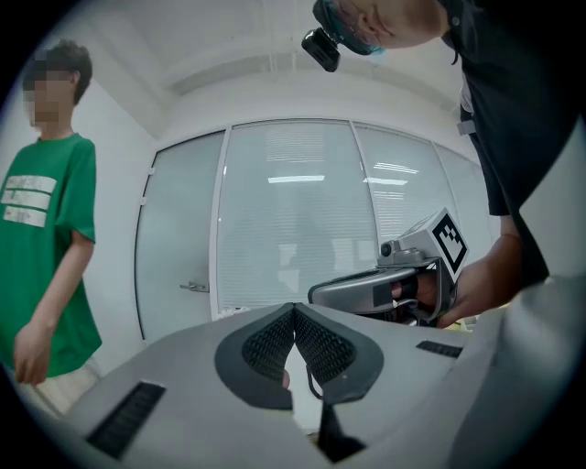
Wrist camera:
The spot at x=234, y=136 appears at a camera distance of 102.0 centimeters.
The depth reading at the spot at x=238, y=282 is 83.0 centimeters.
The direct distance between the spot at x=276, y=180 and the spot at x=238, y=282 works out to 73.7 centimeters.
